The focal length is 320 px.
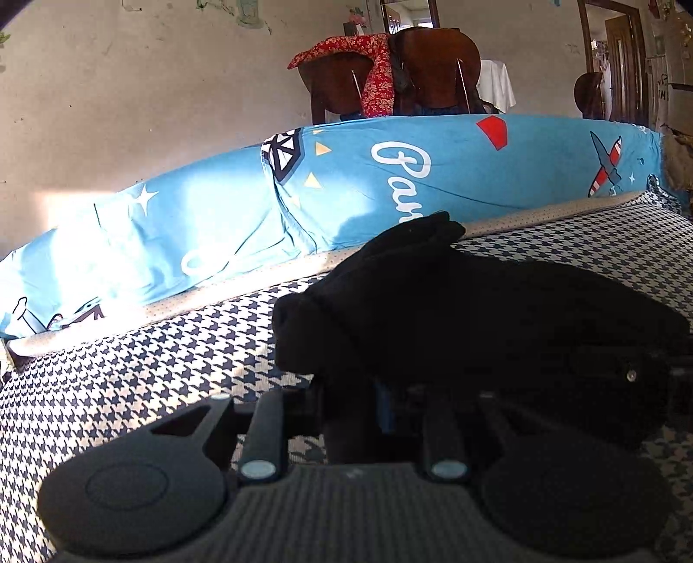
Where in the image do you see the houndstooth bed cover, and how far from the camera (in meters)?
(130, 368), 0.314 meters

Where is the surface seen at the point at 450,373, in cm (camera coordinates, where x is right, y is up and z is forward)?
(5.0, -3.8, 15.7)

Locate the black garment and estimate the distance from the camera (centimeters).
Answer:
[455, 312], 17.3 centimeters

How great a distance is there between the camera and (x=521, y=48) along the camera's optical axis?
2049 millimetres

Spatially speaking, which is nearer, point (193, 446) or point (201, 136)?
point (193, 446)

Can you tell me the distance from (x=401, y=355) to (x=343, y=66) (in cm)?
134.5

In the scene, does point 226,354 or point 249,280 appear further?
point 249,280

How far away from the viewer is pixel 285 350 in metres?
0.142

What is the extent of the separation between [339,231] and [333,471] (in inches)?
15.36

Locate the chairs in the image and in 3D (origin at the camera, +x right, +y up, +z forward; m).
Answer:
[437,71], at (0.307, 0.835, 0.938)

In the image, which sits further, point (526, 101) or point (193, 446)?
point (526, 101)

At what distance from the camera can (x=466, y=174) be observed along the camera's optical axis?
1.430 ft

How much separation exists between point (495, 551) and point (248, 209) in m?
0.424

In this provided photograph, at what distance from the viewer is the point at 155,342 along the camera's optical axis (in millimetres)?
345

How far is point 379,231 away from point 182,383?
31.5cm

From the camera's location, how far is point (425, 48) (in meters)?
0.882

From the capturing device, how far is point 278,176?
39.1 cm

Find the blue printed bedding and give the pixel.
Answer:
(390, 182)

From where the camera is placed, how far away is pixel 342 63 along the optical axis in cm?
105.8

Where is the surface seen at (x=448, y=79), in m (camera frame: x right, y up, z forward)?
(0.348, 0.805, 0.949)

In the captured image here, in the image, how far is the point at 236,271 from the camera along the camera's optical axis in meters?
0.414
